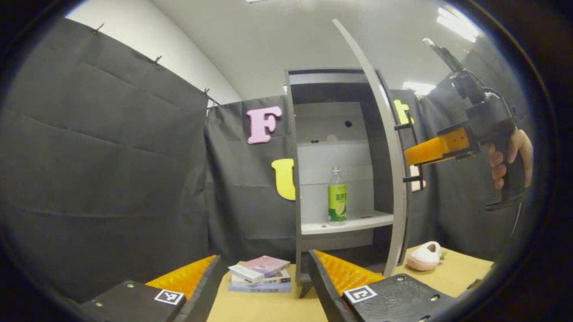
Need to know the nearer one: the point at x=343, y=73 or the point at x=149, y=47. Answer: the point at x=343, y=73
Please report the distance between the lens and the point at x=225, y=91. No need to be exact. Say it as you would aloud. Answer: two hundred sixty-two centimetres
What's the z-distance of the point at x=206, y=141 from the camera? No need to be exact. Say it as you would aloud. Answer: one hundred thirty-three centimetres
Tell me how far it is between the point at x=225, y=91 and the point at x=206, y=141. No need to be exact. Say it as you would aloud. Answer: one hundred seventy-four centimetres
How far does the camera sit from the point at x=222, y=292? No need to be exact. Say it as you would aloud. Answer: fifty-two centimetres
